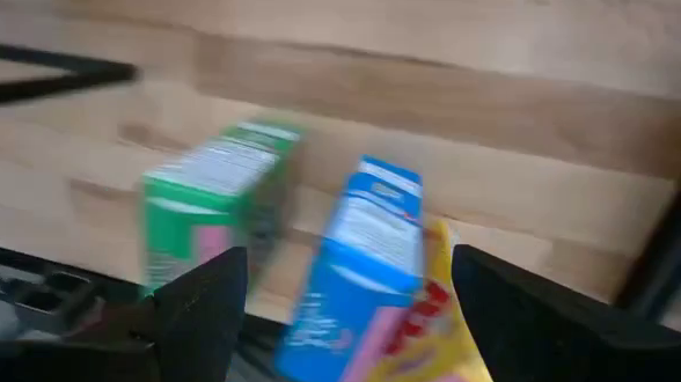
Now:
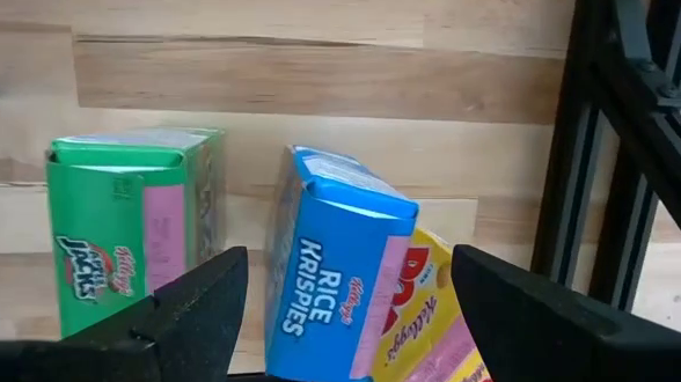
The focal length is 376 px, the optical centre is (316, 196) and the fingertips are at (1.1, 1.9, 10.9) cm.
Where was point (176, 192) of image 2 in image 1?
[225, 226]
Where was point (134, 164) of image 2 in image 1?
[198, 202]
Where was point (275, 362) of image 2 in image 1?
[278, 361]
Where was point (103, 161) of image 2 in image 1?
[178, 196]
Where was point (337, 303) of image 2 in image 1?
[330, 340]
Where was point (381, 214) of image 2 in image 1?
[379, 286]
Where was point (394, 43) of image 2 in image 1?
[495, 68]
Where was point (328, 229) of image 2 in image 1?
[330, 288]
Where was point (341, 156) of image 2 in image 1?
[402, 179]
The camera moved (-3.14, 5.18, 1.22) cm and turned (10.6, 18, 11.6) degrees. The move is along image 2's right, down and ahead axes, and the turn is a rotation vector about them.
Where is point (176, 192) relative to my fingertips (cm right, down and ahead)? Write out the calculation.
Match in image 1: (225, 226)
Lens distortion: small
Without the rotation = (225, 226) rotated by (-10.6, -18, -11.6) degrees = (96, 342)
Disparity in y = 342 - 192 = 150 px
Pixels from centre = 342 - 196 = 146 px
Depth = (focal length × move down - pixels from centre × move ahead) / disparity = (376 × 5.18 - 146 × 1.22) / 150 = (1947.68 - 178.12) / 150 = 1769.56 / 150 = 11.8 cm
Right of the camera = (x - centre x) × depth / focal length = (176 - 316) × 11.8 / 376 = -4.4 cm
Down from the camera = (y - centre y) × depth / focal length = (192 - 196) × 11.8 / 376 = -0.1 cm
Offset = (right, down, depth) - fingertips = (-4.4, -0.1, 11.8) - (1.1, 1.9, 10.9) = (-5.5, -2.0, 0.9) cm
Between the fingers? no
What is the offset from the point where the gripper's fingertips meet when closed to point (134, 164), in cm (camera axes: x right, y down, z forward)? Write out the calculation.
Match in image 1: (198, 202)
Lens distortion: small
Without the rotation = (198, 202) rotated by (-10.6, -18, -11.6) degrees = (56, 322)
Disparity in y = 322 - 164 = 158 px
Pixels from centre = 322 - 196 = 126 px
Depth = (focal length × move down - pixels from centre × move ahead) / disparity = (376 × 5.18 - 126 × 1.22) / 158 = (1947.68 - 153.72) / 158 = 1793.96 / 158 = 11.4 cm
Right of the camera = (x - centre x) × depth / focal length = (134 - 316) × 11.4 / 376 = -5.5 cm
Down from the camera = (y - centre y) × depth / focal length = (164 - 196) × 11.4 / 376 = -1.0 cm
Offset = (right, down, depth) - fingertips = (-5.5, -1.0, 11.4) - (1.1, 1.9, 10.9) = (-6.6, -2.9, 0.5) cm
Between the fingers? no
